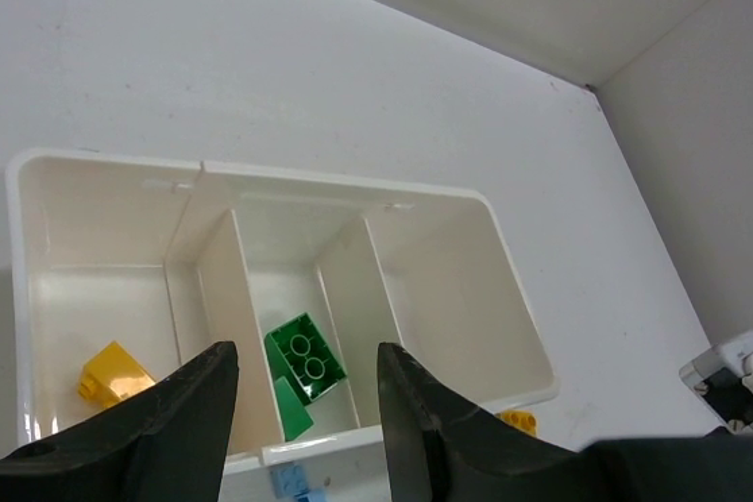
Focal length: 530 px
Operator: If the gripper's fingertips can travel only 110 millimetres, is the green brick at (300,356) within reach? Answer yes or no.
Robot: no
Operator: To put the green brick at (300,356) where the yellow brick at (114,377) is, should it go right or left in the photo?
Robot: left
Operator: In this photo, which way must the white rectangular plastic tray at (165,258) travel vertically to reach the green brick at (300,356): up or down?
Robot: down
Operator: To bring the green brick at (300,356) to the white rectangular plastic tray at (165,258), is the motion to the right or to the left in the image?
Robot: left
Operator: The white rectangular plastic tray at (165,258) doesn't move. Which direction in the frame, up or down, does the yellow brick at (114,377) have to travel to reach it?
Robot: up
